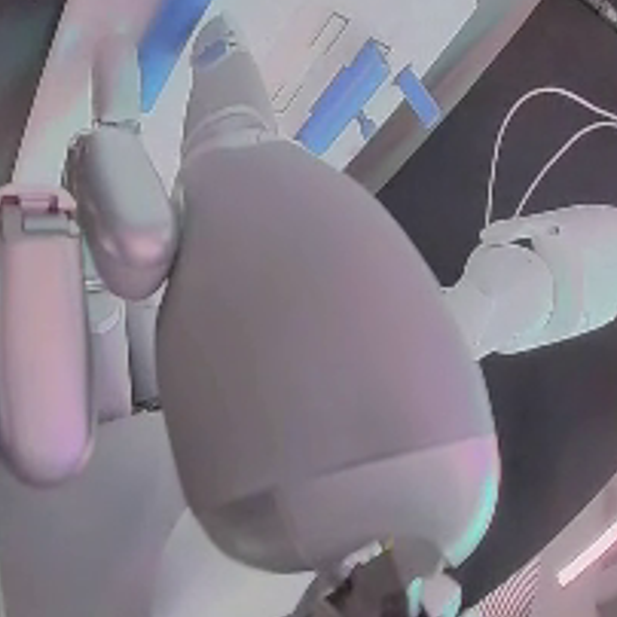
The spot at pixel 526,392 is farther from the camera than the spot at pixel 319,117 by 86cm.
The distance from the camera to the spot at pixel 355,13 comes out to 21cm.
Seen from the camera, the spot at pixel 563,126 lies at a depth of 68cm.
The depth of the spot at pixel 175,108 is 16cm.
